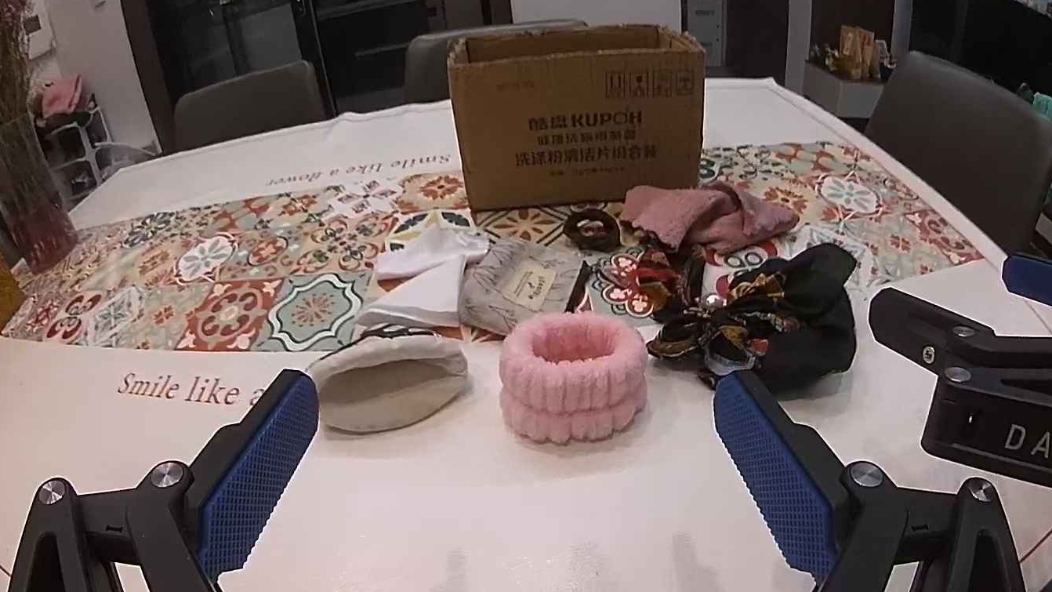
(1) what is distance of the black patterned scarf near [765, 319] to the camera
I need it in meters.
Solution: 0.287 meters
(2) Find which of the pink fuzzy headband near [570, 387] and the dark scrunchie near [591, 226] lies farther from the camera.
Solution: The dark scrunchie
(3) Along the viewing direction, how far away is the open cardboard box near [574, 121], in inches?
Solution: 16.8 inches
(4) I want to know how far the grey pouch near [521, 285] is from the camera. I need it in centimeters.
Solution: 35.8 centimeters
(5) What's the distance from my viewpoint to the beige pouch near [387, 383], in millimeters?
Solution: 278 millimeters
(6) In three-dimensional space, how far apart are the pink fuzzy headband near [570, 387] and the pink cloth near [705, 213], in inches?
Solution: 9.0 inches
